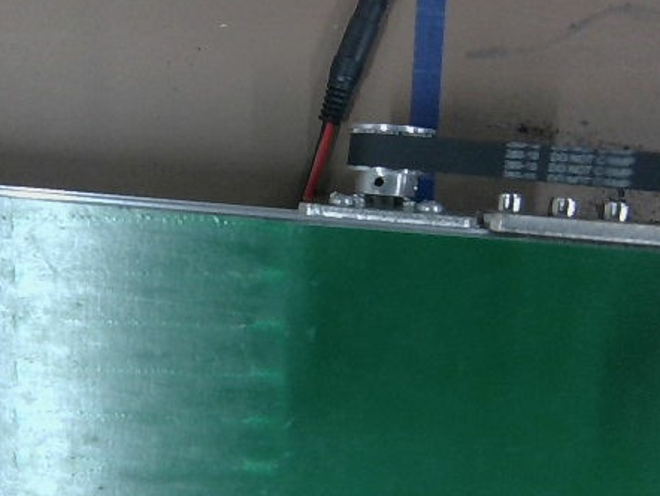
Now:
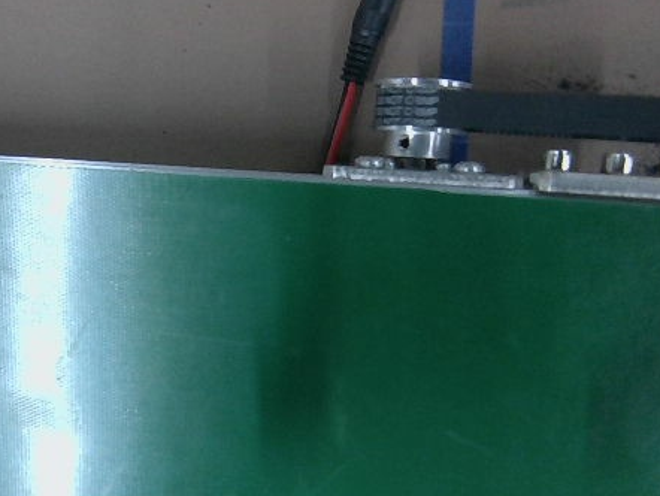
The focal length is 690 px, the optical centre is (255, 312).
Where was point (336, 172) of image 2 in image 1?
[310, 209]
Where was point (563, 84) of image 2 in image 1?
[522, 128]
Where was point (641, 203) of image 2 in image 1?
[580, 243]
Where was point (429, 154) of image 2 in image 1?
[396, 193]
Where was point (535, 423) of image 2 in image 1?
[487, 440]
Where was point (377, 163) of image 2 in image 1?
[347, 201]
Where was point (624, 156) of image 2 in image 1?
[568, 200]
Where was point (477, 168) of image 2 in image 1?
[437, 208]
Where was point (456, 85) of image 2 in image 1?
[421, 132]
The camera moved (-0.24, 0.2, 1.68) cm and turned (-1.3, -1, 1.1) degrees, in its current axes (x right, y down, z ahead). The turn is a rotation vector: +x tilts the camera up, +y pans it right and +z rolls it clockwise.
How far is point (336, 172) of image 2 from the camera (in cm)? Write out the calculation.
Same point in image 1: (310, 209)
Lens distortion: small
With the camera's turn undone = (310, 209) rotated by (1.3, 1, -1.1) degrees = (320, 192)
Disparity in y = 192 - 172 = 20 px
Pixels from centre = 192 - 312 = -120 px
Depth = (focal length × move down - pixels from centre × move ahead) / disparity = (690 × 0.2 - (-120) × 1.68) / 20 = (138 - (-201.6)) / 20 = 339.6 / 20 = 17.0 cm
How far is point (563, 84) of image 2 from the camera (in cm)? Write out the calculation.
Same point in image 1: (522, 128)
Lens distortion: small
With the camera's turn undone = (522, 128) rotated by (1.3, 1, -1.1) degrees = (534, 104)
Disparity in x = 534 - 563 = -29 px
Pixels from centre = 534 - 255 = 279 px
Depth = (focal length × move right - pixels from centre × move ahead) / disparity = (690 × (-0.24) - 279 × 1.68) / (-29) = (-165.6 - 468.72) / (-29) = -634.32 / (-29) = 21.9 cm
